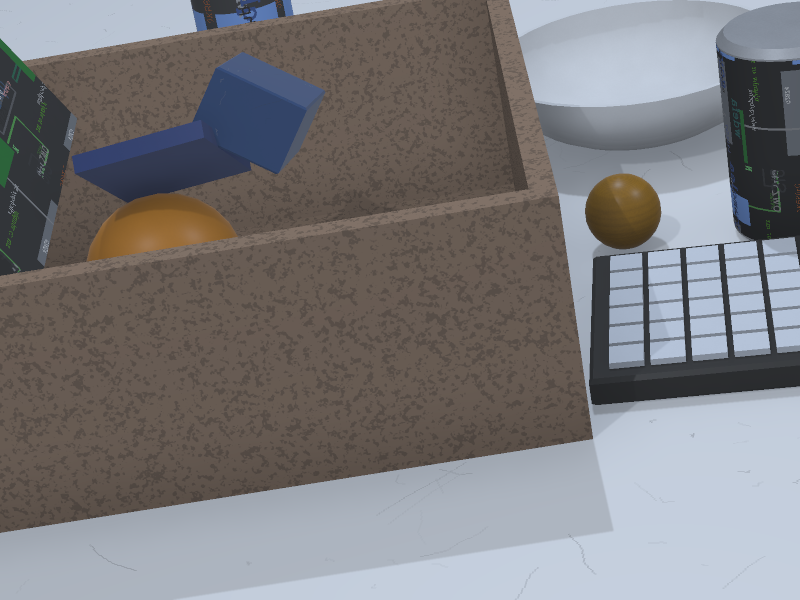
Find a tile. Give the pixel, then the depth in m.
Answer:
(159,162), 0.981 m

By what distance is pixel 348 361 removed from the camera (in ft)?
2.890

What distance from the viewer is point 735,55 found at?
39.24 inches

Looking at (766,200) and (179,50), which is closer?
(766,200)

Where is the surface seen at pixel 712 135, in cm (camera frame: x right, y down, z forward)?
(18.3, -9.6, 118.2)

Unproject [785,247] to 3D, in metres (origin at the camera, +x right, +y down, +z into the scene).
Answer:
(0.191, -0.026, 1.001)

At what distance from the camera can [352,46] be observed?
3.674 feet

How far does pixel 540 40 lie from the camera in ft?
4.125

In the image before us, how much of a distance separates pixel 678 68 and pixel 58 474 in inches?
20.77

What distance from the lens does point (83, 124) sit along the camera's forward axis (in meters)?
1.135

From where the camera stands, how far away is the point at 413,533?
85.8 cm

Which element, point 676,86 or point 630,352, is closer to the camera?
point 630,352

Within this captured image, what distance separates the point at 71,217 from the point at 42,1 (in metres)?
0.538

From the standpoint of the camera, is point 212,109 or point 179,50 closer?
point 212,109

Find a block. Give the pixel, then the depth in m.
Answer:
(259,111), 0.971 m

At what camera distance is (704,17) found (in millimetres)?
1252

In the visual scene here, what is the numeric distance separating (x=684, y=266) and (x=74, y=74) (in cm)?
35.9

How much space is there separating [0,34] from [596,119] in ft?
2.080

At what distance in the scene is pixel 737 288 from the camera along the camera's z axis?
97.0 centimetres
